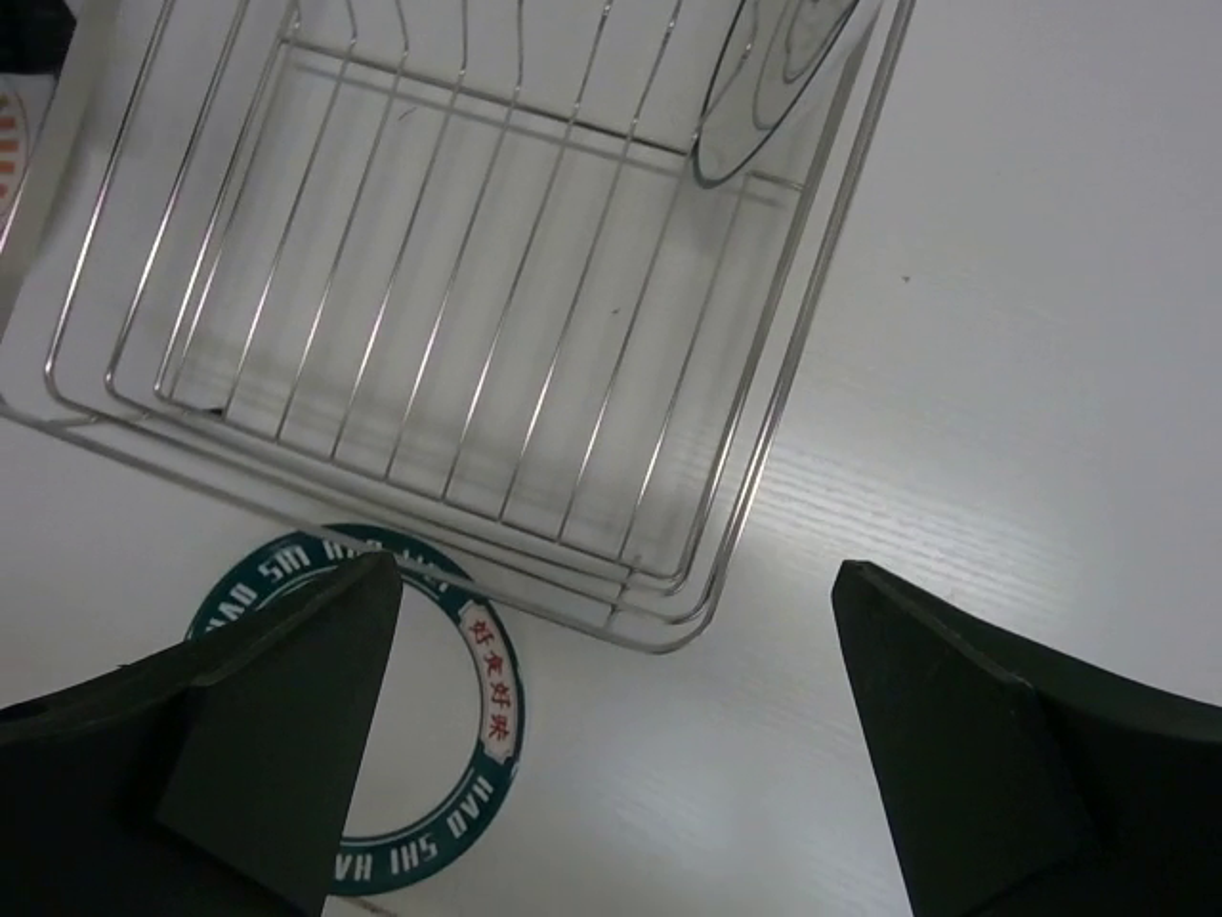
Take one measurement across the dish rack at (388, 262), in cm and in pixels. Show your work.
Physical size ≈ 33.1 cm
Opposite edges: (60, 87), (805, 336)
Size in the image = √((805 − 60)² + (336 − 87)²) = 786 px
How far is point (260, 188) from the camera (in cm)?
39.7
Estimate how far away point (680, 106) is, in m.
0.378
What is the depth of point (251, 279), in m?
0.394
